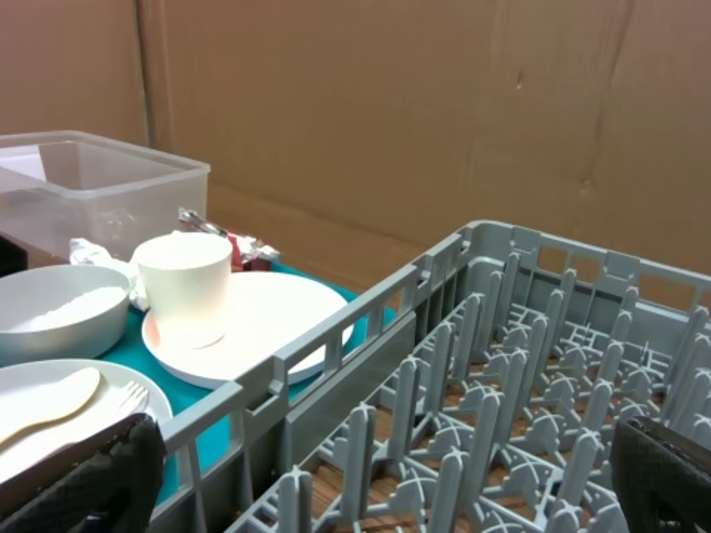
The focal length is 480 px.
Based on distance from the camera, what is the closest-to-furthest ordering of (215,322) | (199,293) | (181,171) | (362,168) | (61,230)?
(199,293) < (215,322) < (61,230) < (181,171) < (362,168)

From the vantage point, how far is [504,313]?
1.544 feet

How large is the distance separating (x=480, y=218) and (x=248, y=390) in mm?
464

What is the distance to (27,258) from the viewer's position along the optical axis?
49.6 centimetres

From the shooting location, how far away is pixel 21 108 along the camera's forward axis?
88.2 centimetres

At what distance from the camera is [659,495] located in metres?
0.076

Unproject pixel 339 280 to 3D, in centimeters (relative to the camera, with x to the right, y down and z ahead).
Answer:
(-1.8, 1.7, 58.8)

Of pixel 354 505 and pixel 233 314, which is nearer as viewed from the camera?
pixel 354 505

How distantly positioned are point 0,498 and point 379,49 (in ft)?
2.241

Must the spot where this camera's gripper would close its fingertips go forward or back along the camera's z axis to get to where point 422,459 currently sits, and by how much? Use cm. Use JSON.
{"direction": "forward", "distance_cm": 22.9}

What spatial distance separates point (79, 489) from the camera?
2.89 inches

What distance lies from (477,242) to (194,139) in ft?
2.188

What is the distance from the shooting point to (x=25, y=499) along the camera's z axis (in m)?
0.064

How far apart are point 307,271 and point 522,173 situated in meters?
0.296

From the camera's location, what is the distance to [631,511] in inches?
3.35

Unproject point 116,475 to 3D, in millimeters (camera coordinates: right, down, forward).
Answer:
(-40, 35, 82)

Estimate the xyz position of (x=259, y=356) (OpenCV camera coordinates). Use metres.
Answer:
(-0.083, 0.078, 0.428)

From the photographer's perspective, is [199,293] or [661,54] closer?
[199,293]

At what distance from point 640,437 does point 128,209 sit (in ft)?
1.858

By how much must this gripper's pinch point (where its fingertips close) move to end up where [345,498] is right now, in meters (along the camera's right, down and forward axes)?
(-0.011, 0.096, 0.176)

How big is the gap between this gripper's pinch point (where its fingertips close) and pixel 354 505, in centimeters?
20.3

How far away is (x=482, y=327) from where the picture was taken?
43.1 centimetres

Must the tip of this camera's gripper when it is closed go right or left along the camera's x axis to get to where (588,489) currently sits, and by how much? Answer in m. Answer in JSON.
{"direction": "right", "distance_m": 0.146}

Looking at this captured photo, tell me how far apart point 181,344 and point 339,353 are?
0.582 ft

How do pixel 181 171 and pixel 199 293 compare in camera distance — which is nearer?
pixel 199 293

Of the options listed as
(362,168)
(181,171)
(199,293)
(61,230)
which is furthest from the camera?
(362,168)

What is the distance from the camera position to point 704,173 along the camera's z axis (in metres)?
0.479
